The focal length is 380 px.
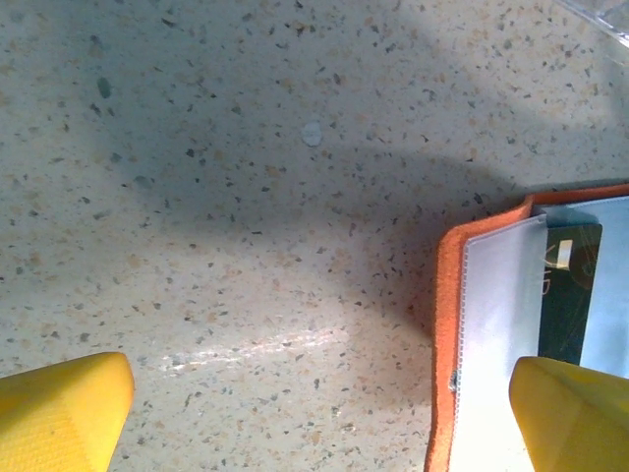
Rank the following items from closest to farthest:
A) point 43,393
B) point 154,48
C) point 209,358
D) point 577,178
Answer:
point 43,393, point 154,48, point 209,358, point 577,178

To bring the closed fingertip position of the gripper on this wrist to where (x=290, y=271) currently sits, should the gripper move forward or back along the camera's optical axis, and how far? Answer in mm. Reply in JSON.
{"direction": "forward", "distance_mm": 44}

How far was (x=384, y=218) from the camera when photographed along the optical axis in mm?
143

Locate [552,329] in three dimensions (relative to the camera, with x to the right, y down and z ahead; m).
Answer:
(0.097, 0.039, 0.155)

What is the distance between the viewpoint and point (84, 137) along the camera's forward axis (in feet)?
0.365

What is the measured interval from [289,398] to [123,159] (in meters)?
0.104

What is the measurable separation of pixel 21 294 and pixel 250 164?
8.0 centimetres

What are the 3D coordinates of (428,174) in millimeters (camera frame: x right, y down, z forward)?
(43, -23, 144)

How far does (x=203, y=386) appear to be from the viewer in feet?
0.451

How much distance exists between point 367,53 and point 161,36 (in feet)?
0.213

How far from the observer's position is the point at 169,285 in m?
0.127

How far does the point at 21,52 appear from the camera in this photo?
0.338 feet

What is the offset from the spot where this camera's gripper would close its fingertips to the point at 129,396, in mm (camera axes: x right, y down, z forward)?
(-47, 6, 1)

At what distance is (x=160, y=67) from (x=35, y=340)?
0.093 m

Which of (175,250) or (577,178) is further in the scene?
(577,178)

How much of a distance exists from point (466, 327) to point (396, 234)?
4.1 cm

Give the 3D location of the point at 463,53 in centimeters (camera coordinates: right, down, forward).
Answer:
(5.4, -6.6, 13.8)

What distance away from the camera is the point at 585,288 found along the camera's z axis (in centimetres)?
15.9

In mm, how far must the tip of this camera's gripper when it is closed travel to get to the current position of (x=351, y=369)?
64

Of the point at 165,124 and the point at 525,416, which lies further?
the point at 165,124

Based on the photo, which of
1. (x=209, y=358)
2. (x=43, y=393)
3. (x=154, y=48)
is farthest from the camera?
(x=209, y=358)

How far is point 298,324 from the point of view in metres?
0.142

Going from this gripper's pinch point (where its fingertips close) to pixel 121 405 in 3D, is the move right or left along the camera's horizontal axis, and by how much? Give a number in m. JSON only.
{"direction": "left", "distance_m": 0.047}

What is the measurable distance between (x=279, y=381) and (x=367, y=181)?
0.268 feet

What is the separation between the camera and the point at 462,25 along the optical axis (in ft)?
0.444

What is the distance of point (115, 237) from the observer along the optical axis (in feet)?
0.390

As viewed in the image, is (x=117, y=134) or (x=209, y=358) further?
(x=209, y=358)
